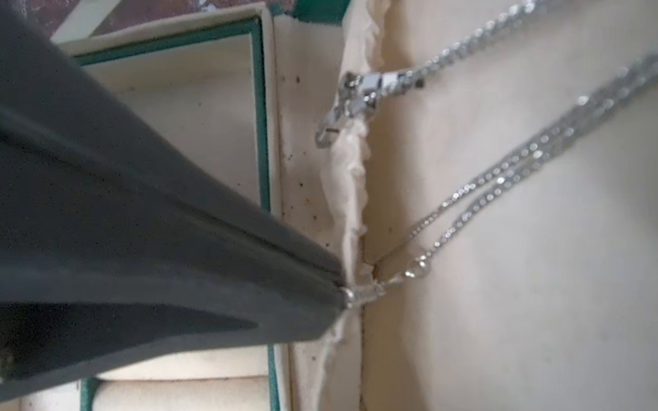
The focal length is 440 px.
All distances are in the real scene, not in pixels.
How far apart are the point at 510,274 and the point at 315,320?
0.036 m

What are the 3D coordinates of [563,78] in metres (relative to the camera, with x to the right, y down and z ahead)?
(0.035, -0.018, 0.071)

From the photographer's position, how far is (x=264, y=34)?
0.495 ft

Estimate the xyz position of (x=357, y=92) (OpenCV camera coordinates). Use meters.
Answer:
(0.007, -0.026, 0.114)

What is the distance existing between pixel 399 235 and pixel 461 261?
2.1 centimetres

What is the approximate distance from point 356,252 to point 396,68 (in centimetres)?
4.4

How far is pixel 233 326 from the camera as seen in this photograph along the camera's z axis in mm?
83

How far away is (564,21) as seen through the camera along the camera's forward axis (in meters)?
0.071

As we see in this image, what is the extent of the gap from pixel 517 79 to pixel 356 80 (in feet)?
0.148

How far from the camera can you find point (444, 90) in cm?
9.7

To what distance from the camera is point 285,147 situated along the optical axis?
14.2 cm

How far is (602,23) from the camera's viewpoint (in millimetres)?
66

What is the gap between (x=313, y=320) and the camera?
3.18 inches

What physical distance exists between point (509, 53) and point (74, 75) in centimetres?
7.1

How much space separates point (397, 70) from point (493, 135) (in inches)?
1.34

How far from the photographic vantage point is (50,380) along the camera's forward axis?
0.080 meters

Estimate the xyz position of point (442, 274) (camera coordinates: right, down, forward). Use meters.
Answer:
(0.024, 0.014, 0.097)

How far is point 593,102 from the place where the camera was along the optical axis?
0.220ft
